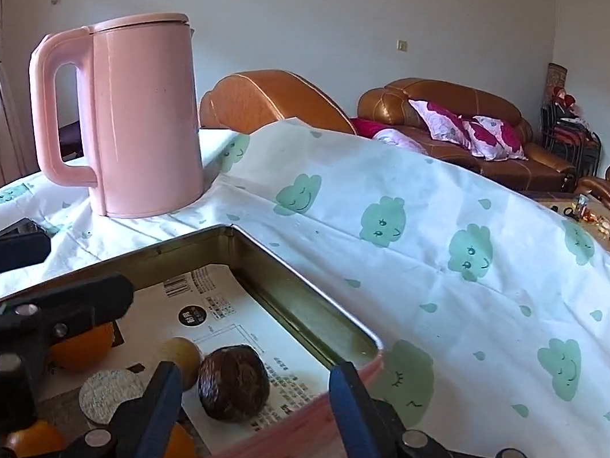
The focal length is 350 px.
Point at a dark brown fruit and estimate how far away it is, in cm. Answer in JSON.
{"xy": [235, 384], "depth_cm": 16.1}
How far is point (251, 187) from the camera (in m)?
0.393
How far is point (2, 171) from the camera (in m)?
1.592
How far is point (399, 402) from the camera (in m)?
0.178
